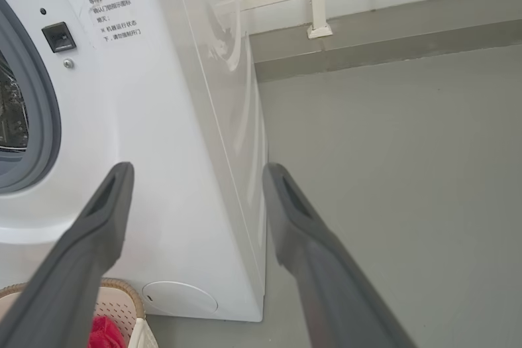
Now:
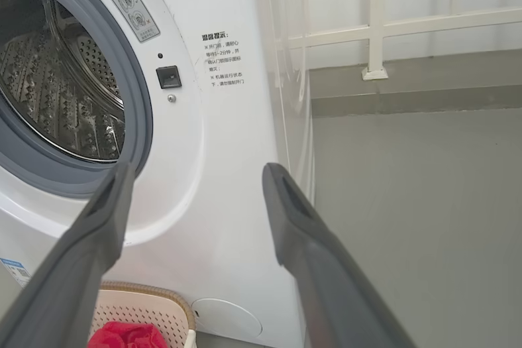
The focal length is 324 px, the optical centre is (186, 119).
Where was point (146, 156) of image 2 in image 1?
[58, 136]
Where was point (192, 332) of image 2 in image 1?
[140, 320]
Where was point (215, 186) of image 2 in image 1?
[135, 161]
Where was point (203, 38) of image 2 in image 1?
out of view
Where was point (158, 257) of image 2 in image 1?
hidden
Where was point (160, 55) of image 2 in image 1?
[43, 10]
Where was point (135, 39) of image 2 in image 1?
out of view
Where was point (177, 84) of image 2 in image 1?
[71, 45]
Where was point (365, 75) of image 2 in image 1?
[311, 33]
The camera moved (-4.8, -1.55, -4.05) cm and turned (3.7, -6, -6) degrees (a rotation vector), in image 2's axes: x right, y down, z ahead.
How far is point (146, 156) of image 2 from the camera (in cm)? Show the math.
In image 1: (58, 136)
Lens distortion: small
Corrected for the turn = (58, 136) rotated by (-3.7, 6, 6) degrees = (93, 145)
Disparity in x = 93 - 146 = -53 px
Pixels from centre = 93 - 186 = -93 px
Depth = (focal length · move right - pixels from centre · move ahead) / disparity = (324 · (-4.8) - (-93) · (-4.05)) / (-53) = (-1555.2 - 376.65) / (-53) = -1931.85 / (-53) = 36.4 cm
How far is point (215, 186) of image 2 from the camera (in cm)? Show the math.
In image 1: (135, 161)
Lens distortion: small
Corrected for the turn = (135, 161) rotated by (-3.7, 6, 6) degrees = (164, 178)
Disparity in x = 164 - 215 = -51 px
Pixels from centre = 164 - 186 = -22 px
Depth = (focal length · move right - pixels from centre · move ahead) / disparity = (324 · (-4.8) - (-22) · (-4.05)) / (-51) = (-1555.2 - 89.1) / (-51) = -1644.3 / (-51) = 32.2 cm
